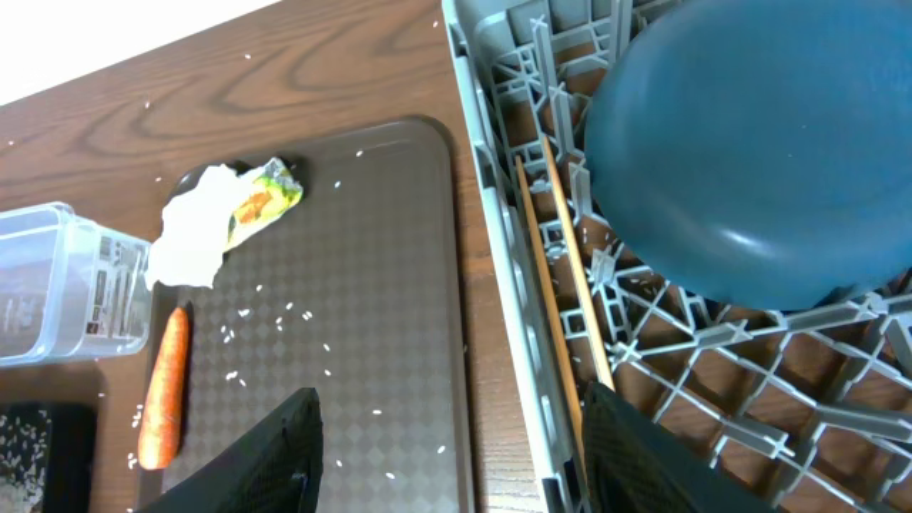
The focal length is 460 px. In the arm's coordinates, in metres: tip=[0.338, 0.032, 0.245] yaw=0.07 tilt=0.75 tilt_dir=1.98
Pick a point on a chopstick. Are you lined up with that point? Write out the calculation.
Chopstick: pixel (600, 358)
Spot straight below the gripper: (558, 394)
Offset right in the image ≈ 0.031 m
Offset up in the image ≈ 0.023 m
Image right, in the arm's axes = (cos(yaw), sin(yaw)) = (cos(0.07), sin(0.07)) = (0.998, 0.070)
Image up, in the arm's axes = (-sin(yaw), cos(yaw)) = (-0.070, 0.998)
Move = offset right × image right + offset up × image up = 0.031 × (0.998, 0.070) + 0.023 × (-0.070, 0.998) = (0.029, 0.025) m
Goal = tip + move = (0.338, 0.032) + (0.029, 0.025) = (0.367, 0.057) m
Length of the move = √(0.029² + 0.025²) = 0.038 m
Lined up (within 0.02 m)? 0.038 ≥ 0.02, so no
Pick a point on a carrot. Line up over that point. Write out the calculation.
Carrot: pixel (160, 433)
Spot straight below the gripper: (558, 394)
Offset right in the image ≈ -0.327 m
Offset up in the image ≈ -0.036 m
Image right, in the arm's axes = (cos(yaw), sin(yaw)) = (cos(0.07), sin(0.07)) = (0.998, 0.070)
Image up, in the arm's axes = (-sin(yaw), cos(yaw)) = (-0.070, 0.998)
Move = offset right × image right + offset up × image up = -0.327 × (0.998, 0.070) + (-0.036) × (-0.070, 0.998) = (-0.324, -0.059) m
Goal = tip + move = (0.338, 0.032) + (-0.324, -0.059) = (0.014, -0.027) m
Length of the move = √((-0.324)² + (-0.059)²) = 0.329 m
Already lined up (within 0.02 m)? 0.329 ≥ 0.02, so no
